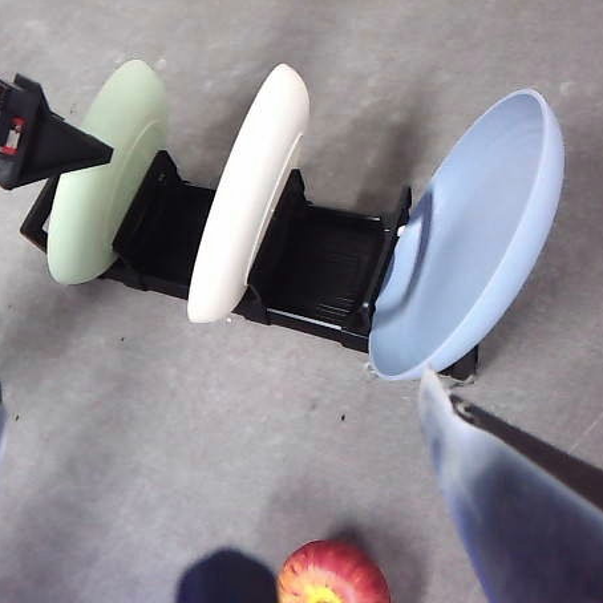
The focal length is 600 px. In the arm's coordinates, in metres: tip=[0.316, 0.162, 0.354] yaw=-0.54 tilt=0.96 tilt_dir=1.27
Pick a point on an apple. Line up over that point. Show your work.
Apple: at (335, 573)
Where the gripper would land: (358, 558)
Gap right in the picture ~ -0.014 m
Gap up in the picture ~ -0.008 m
Picture right, in the arm's axes = (cos(yaw), sin(yaw)) = (cos(-0.54), sin(-0.54)) = (0.858, -0.514)
Picture up, in the arm's axes = (-sin(yaw), cos(yaw)) = (0.514, 0.858)
Move = gap right * picture right + gap up * picture up = -0.014 * (0.858, -0.514) + (-0.008) * (0.514, 0.858) = (-0.016, 0.000) m
Target = tip + move = (0.316, 0.162) + (-0.016, 0.000) = (0.300, 0.162) m
Distance to move = sqrt((-0.016)**2 + 0.000**2) = 0.016 m
Lined up before moving (within 0.02 m)? 0.016 < 0.02, so yes
